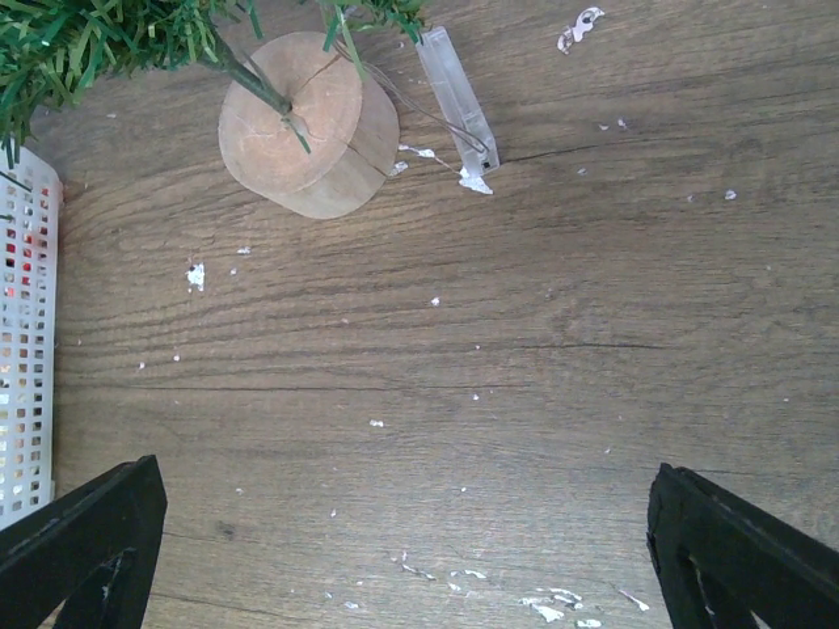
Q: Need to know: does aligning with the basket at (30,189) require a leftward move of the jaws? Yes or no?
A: Yes.
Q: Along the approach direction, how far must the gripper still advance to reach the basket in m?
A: 0.31 m.
